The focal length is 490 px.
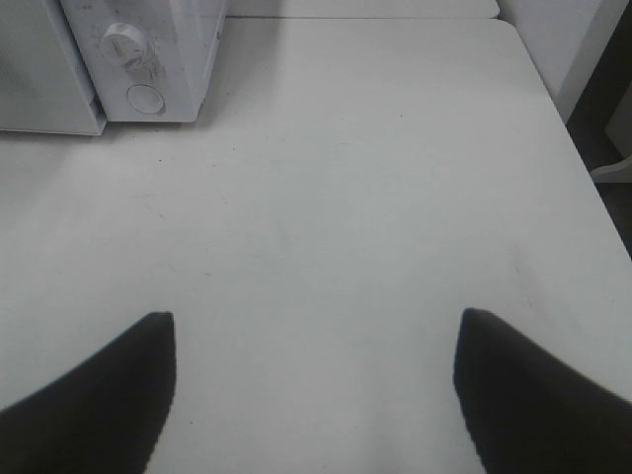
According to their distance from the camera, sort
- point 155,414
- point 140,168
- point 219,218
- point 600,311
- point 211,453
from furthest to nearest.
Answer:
point 140,168 > point 219,218 > point 600,311 > point 211,453 > point 155,414

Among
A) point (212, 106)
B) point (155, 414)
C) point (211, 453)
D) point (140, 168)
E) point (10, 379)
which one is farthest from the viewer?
point (212, 106)

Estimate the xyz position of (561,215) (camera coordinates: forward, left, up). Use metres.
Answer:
(0.464, -0.229, 0.002)

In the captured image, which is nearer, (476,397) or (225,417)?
(476,397)

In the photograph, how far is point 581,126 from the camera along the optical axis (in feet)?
5.084

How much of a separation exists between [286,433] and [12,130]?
43.3 centimetres

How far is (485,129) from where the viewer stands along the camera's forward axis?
542 millimetres

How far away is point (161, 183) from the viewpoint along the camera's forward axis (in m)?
0.488

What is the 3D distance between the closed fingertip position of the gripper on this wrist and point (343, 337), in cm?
27.0

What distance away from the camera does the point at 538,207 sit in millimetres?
470

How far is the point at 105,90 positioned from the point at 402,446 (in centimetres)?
41.5

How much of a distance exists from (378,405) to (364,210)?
0.594 feet

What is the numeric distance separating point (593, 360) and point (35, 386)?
41.0 centimetres

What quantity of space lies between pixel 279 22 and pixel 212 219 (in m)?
0.357

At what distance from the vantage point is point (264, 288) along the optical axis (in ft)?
1.346

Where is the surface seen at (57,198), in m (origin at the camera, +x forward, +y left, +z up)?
(0.474, 0.246, 0.018)

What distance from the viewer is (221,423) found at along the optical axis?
1.124 feet

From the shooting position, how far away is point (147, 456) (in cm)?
10.3

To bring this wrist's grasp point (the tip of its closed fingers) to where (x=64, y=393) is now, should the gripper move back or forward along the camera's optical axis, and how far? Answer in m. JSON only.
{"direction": "back", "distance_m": 0.040}

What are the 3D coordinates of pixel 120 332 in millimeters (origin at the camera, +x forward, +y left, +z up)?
(386, 151, -89)

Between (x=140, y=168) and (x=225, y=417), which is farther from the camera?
(x=140, y=168)

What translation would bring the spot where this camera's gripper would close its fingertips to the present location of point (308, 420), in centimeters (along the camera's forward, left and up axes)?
(22.3, 0.5, -10.9)

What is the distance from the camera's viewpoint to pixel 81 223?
456 mm

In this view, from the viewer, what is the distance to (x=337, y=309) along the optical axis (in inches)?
15.65

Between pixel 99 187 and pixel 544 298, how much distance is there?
16.40 inches

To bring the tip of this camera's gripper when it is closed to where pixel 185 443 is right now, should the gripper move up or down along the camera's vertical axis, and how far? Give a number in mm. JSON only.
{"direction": "down", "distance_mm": 121}

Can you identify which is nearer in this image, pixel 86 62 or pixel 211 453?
pixel 211 453
